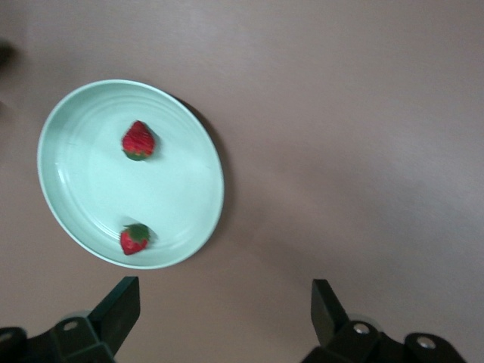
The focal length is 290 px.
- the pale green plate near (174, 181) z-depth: 314 millimeters
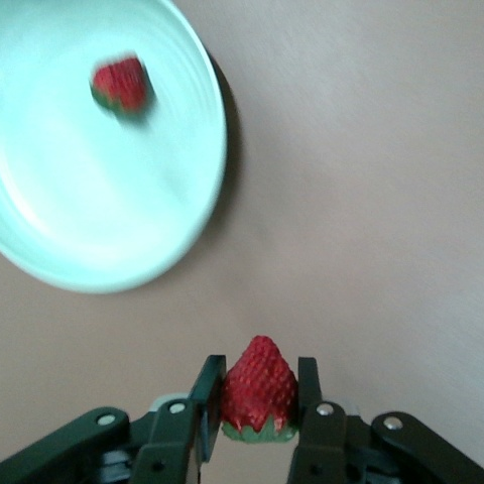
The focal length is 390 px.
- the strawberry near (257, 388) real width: 27 millimeters
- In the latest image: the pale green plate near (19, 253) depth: 268 millimeters
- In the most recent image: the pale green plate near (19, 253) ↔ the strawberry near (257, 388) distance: 225 millimeters
